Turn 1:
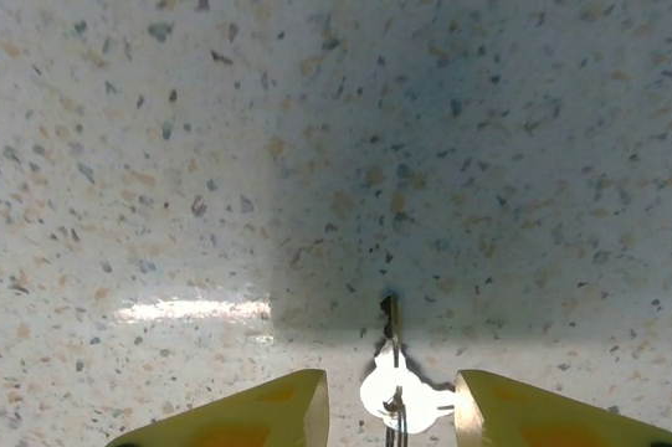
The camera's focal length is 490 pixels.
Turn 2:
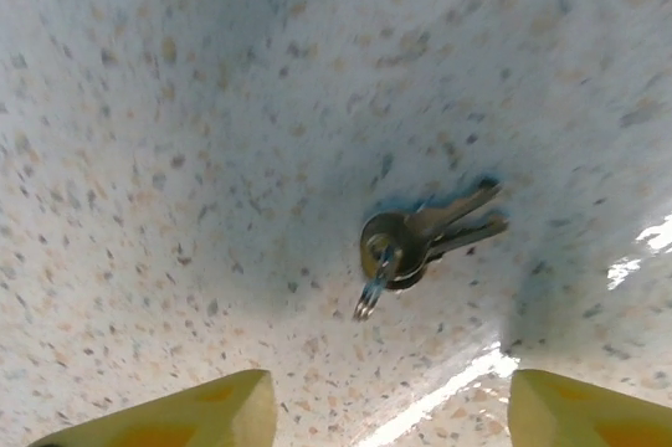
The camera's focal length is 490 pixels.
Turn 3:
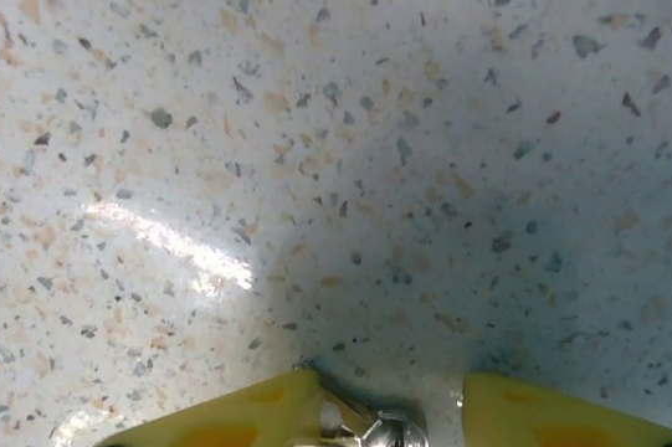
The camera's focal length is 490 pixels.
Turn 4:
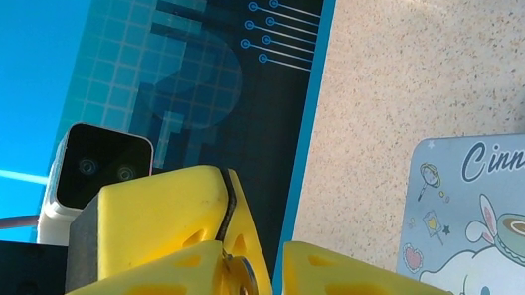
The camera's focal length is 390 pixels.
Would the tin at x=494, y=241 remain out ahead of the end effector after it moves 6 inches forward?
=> no
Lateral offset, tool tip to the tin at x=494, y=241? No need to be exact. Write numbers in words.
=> five inches right
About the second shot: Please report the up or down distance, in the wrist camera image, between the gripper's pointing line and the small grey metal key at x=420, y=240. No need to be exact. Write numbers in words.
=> one inch up
